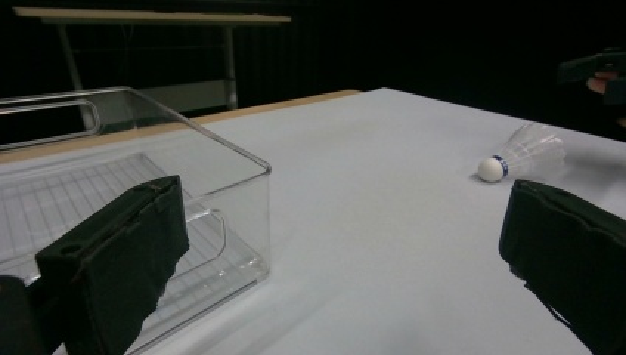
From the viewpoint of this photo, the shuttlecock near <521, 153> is 14 inches away.
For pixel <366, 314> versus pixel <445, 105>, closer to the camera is pixel <366, 314>.
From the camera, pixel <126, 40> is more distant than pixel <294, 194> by 50 inches.
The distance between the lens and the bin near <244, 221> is 7 inches.
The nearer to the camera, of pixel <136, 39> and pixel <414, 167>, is pixel <414, 167>.
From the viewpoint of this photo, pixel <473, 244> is 10 inches away.
